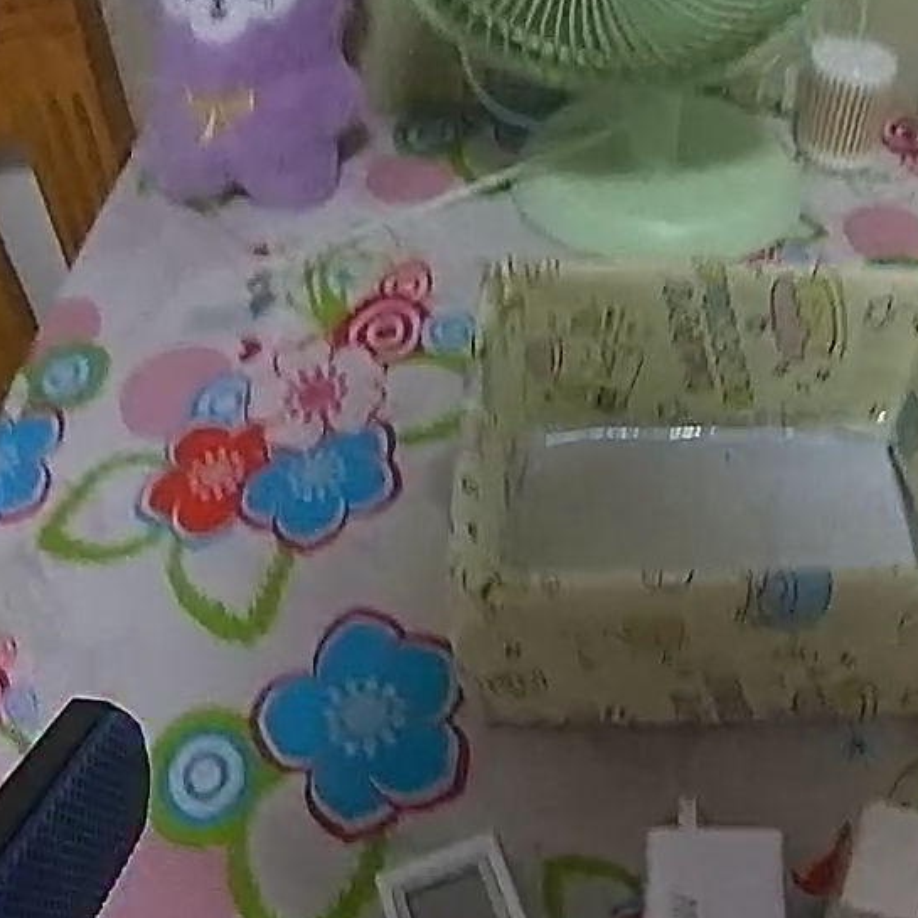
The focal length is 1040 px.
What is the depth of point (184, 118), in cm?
56.2
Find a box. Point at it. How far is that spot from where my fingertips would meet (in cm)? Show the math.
Where the fingertips would meet: pixel (568, 682), depth ≈ 13.1 cm
Box: pixel (703, 356), depth ≈ 43.4 cm
Ahead = object depth − fingertip depth = 43.4 − 13.1 = 30.3 cm
Right of the fingertips ≈ 5.6 cm
Down from the fingertips ≈ -5.9 cm
Distance = √(ahead² + right² + down²) = √(30.3² + 5.6² + (-5.9)²) = 31.4 cm
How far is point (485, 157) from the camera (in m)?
0.641
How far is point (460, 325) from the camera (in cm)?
53.0
